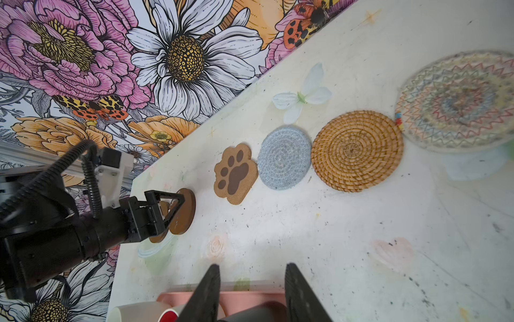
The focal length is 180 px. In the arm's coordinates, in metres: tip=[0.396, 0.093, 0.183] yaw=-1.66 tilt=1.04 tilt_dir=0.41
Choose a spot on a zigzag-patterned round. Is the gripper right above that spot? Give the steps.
Zigzag-patterned round: pixel (455, 102)
Spot straight below the gripper: (341, 259)
Gap right in the image ≈ 0.141 m
Gap up in the image ≈ 0.143 m
Image right, in the arm's axes = (cos(yaw), sin(yaw)) = (cos(-1.66), sin(-1.66)) = (-0.089, -0.996)
Image up, in the arm's axes = (-sin(yaw), cos(yaw)) = (0.996, -0.089)
Move = gap right × image right + gap up × image up = 0.141 × (-0.089, -0.996) + 0.143 × (0.996, -0.089) = (0.130, -0.153) m
New position = tip + move = (0.396, 0.093) + (0.130, -0.153) = (0.526, -0.060) m
Distance to move = √(0.130² + (-0.153)²) = 0.201 m
Lined up (within 0.02 m)? 0.201 ≥ 0.02, so no
